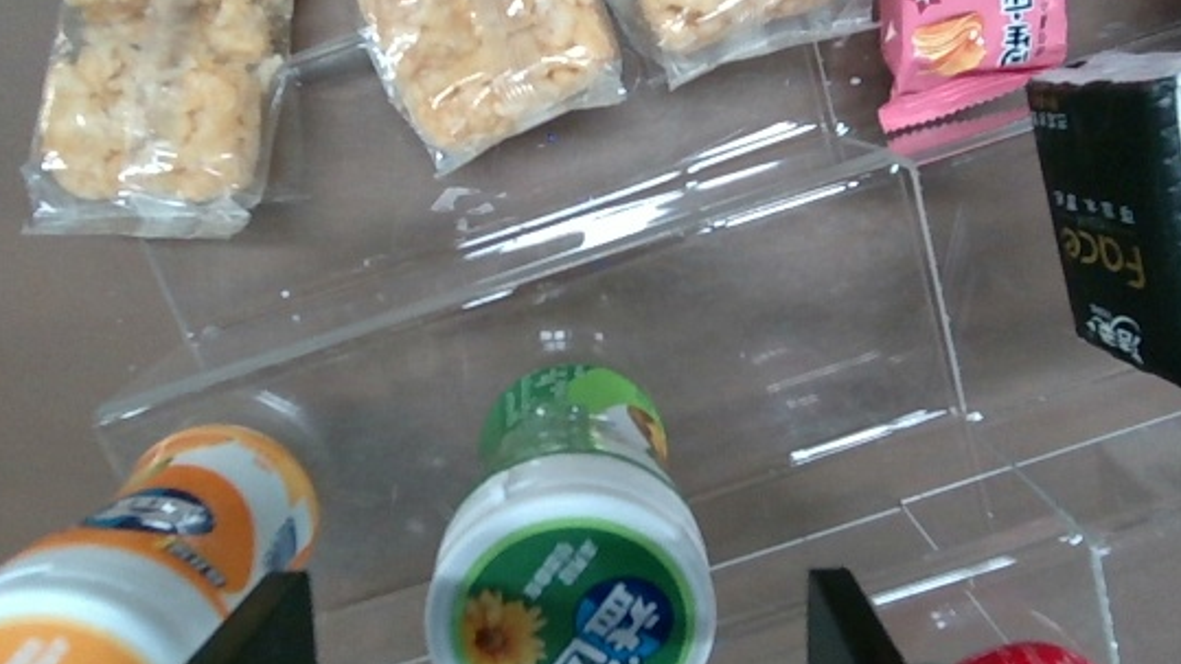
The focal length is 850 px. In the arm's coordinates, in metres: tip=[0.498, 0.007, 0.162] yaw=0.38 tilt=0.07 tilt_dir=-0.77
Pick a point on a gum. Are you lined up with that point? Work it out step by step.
Gum: pixel (570, 584)
Where the gripper would land: (568, 578)
Offset right in the picture ≈ 0.000 m
Offset up in the picture ≈ 0.000 m
Picture right, in the arm's axes = (cos(yaw), sin(yaw)) = (cos(0.38), sin(0.38)) = (0.929, 0.371)
Picture up, in the arm's axes = (-sin(yaw), cos(yaw)) = (-0.371, 0.929)
Move = offset right × picture right + offset up × picture up = 0.000 × (0.929, 0.371) + 0.000 × (-0.371, 0.929) = (0.000, 0.000) m
Target = tip + move = (0.498, 0.007) + (0.000, 0.000) = (0.498, 0.007) m
Distance to move = √(0.000² + 0.000²) = 0.000 m
Lined up (within 0.02 m)? 0.000 < 0.02, so yes
